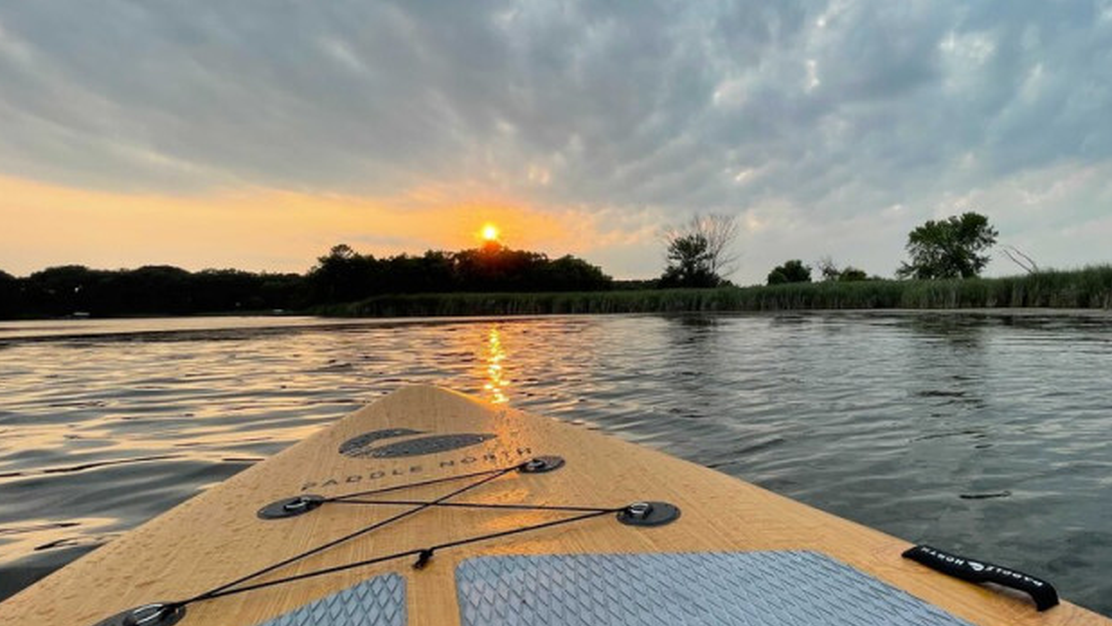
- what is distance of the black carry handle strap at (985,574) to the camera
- The camera is separated from the black carry handle strap at (985,574) by 786 mm.
